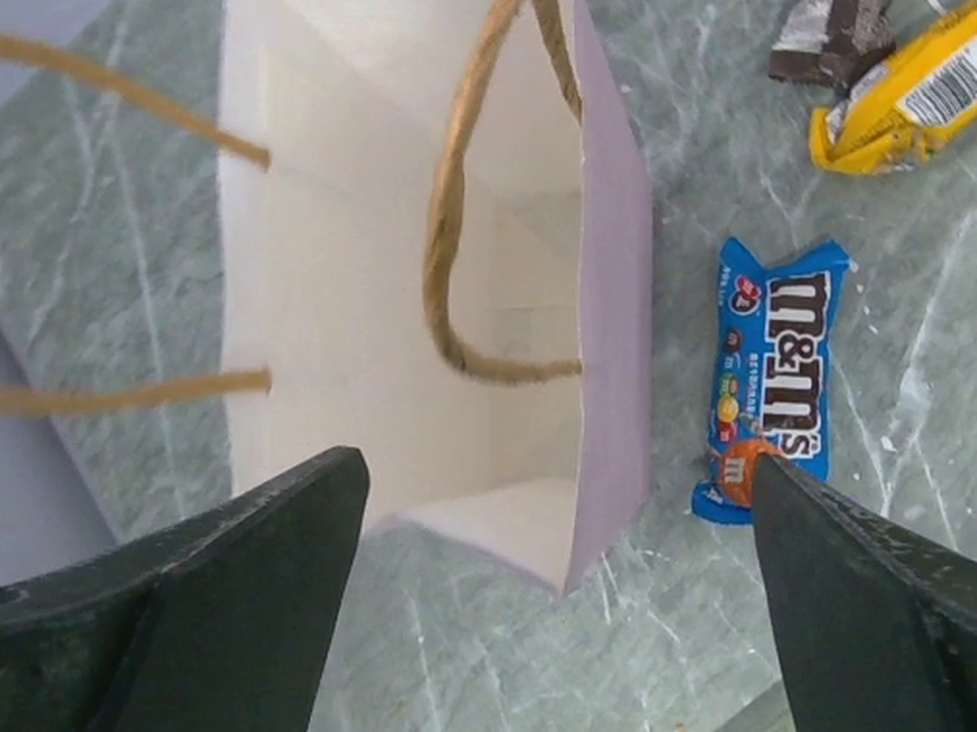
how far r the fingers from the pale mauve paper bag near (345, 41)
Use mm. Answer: Close to 137 mm.
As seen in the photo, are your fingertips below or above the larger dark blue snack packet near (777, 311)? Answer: In the photo, the fingertips are below the larger dark blue snack packet near (777, 311).
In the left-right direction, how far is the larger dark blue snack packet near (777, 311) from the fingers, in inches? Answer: It's 3.1 in right.
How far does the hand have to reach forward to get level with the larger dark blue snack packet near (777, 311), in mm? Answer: It's 150 mm.
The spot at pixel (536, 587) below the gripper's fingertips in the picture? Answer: Yes.
